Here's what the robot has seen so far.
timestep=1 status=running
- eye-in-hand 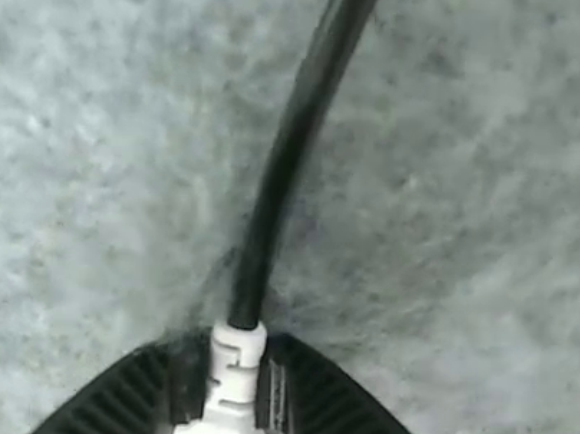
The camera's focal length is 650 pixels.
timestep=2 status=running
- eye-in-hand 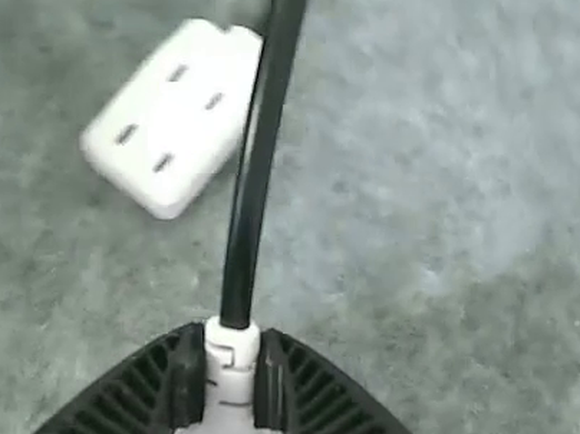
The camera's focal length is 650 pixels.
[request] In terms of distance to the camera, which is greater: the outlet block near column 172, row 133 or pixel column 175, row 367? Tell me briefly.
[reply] The outlet block near column 172, row 133, I'd say.
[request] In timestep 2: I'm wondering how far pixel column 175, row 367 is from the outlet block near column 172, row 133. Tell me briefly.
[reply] approx 8.3 cm
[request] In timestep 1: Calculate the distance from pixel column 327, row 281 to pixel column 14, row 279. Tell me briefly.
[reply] About 5.7 cm.
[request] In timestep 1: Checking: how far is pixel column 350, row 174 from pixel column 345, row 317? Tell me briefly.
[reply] Around 2.8 cm.
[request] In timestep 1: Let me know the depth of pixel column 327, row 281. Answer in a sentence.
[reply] That's 11.6 cm.
